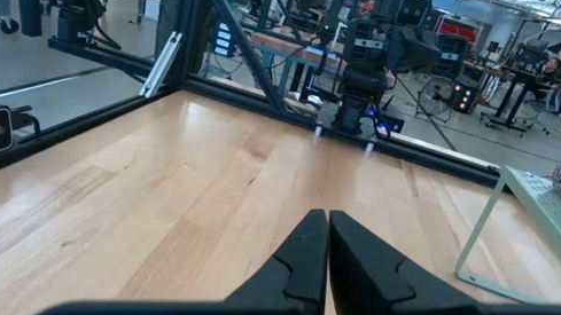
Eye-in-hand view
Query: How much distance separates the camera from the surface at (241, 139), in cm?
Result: 62.0 centimeters.
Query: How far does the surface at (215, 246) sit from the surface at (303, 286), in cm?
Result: 30.8 centimeters.
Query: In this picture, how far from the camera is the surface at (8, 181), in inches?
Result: 14.5 inches.
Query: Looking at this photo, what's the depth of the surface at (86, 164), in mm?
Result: 429 millimeters.
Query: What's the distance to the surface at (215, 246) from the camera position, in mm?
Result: 357 millimeters.
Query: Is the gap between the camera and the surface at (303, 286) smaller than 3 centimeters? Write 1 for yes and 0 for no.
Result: 0
